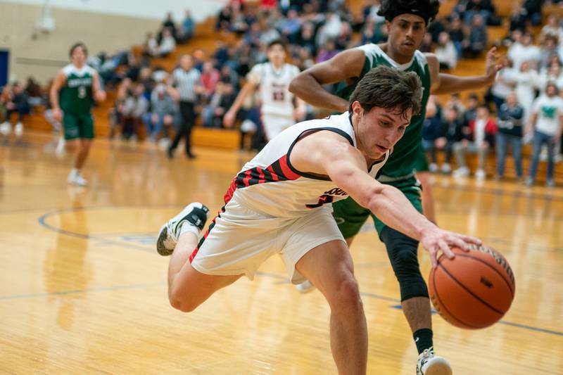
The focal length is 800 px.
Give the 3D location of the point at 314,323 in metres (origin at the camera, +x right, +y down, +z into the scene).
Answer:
(0.21, 0.85, 5.03)

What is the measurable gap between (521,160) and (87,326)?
1360 centimetres

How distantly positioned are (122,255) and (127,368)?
3.01 meters

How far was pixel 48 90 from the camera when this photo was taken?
1120 inches

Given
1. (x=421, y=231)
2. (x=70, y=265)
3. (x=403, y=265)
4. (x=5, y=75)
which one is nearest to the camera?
(x=421, y=231)

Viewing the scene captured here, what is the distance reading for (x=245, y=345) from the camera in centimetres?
445

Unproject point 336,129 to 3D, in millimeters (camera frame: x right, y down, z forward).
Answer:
(225, -238, 3318)

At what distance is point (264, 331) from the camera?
4.74 meters

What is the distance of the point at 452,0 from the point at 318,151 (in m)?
21.5

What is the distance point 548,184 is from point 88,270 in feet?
39.8

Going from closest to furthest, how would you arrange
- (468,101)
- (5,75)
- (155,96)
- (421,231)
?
(421,231)
(468,101)
(155,96)
(5,75)

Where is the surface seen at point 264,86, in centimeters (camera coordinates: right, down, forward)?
(-25, -146, 1162)

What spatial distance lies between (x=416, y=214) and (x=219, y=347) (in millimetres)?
1930

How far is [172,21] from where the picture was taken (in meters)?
30.1

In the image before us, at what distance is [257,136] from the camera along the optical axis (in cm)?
2045

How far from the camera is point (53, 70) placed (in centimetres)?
3012

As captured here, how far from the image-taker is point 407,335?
4883 mm

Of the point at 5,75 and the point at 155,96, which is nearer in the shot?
the point at 155,96

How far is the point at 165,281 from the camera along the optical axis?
596cm

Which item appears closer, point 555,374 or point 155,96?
point 555,374

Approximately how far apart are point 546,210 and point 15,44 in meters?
22.7

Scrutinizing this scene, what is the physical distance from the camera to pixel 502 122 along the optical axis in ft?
54.1

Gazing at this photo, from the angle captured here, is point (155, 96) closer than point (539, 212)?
No
